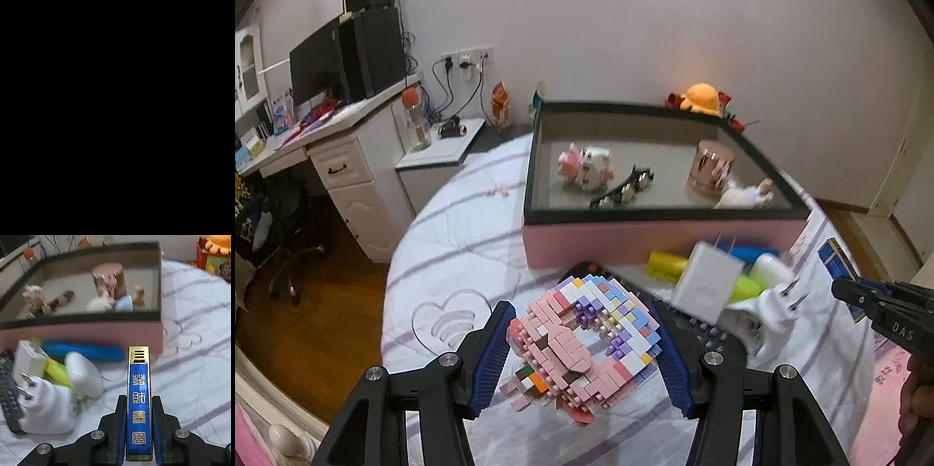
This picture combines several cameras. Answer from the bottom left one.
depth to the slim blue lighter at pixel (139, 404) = 10 cm
